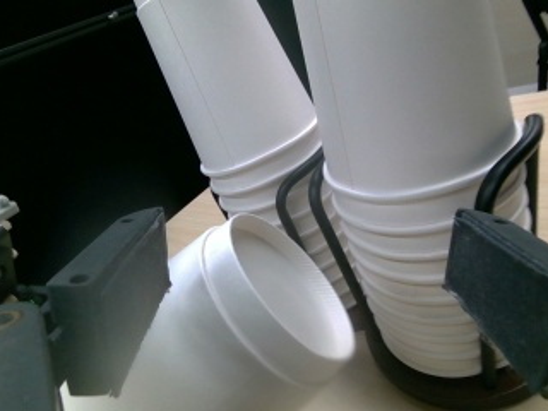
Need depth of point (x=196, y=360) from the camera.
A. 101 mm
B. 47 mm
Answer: A
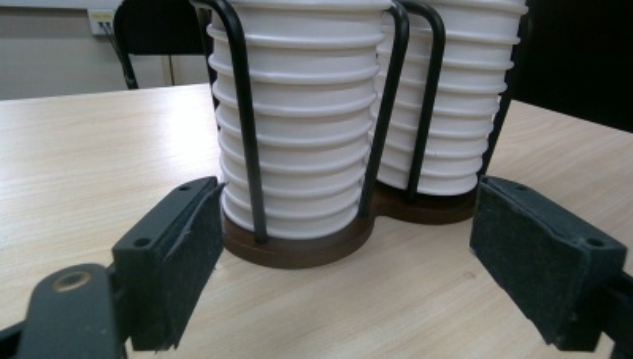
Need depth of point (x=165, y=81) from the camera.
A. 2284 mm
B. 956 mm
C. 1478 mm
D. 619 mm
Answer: C
